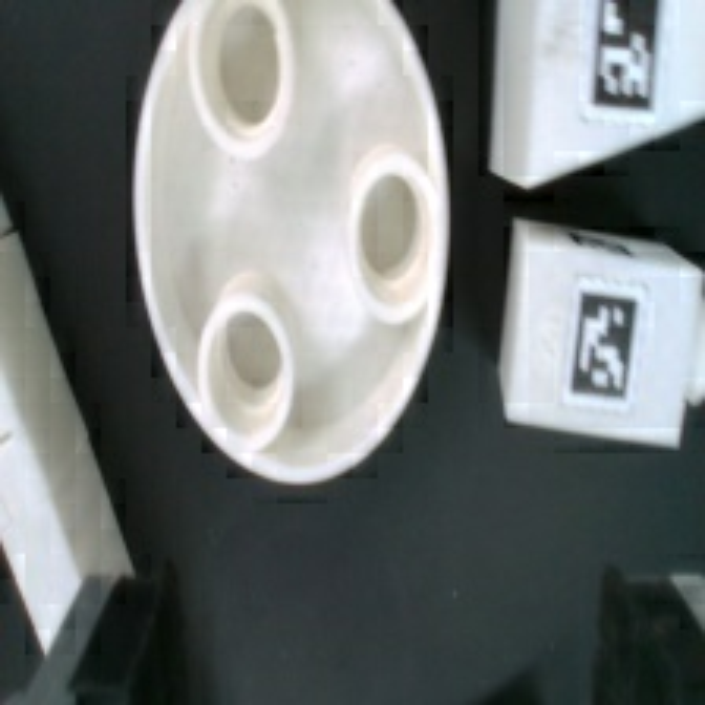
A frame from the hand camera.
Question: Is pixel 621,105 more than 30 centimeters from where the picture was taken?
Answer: No.

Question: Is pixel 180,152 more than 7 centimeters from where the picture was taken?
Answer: Yes.

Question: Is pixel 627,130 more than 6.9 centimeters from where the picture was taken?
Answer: Yes.

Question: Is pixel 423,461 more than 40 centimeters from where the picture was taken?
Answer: No.

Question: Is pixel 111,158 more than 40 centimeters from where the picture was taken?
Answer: No.

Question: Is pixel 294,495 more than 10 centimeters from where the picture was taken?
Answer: Yes.

